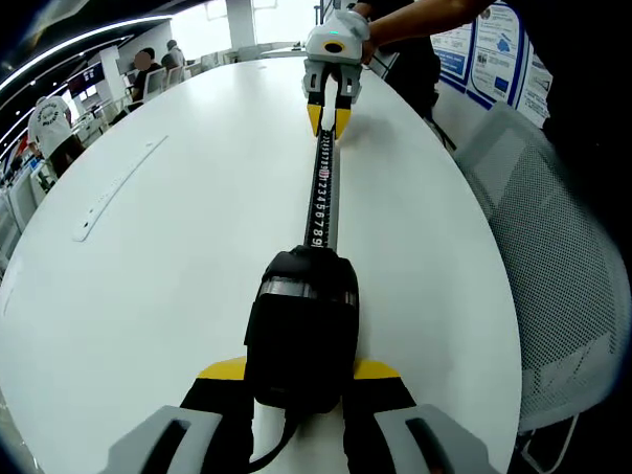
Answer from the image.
> From the camera, how far is the surface at (138, 206) in m?
0.249 m
> The surface at (153, 120) closer than the blade located at (321, 189)? (yes/no)
no
> From where the camera stands, is the case located at (300, 324) or the surface at (244, 244) closer?
the case located at (300, 324)
> Does the surface at (464, 280) appear closer to the camera than the surface at (344, 178) in this picture? (yes/no)
yes
> Would you say the surface at (386, 145) sits under 0.15 m away from the camera? (yes/no)
no
